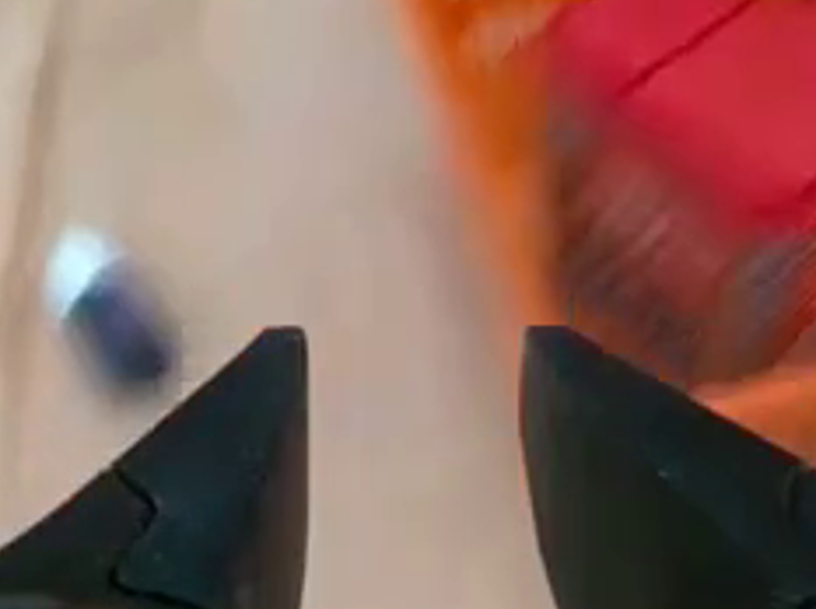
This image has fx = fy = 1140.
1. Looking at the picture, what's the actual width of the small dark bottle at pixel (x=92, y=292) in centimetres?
around 2.1 centimeters
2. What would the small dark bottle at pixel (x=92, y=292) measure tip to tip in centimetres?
around 4.4 centimeters
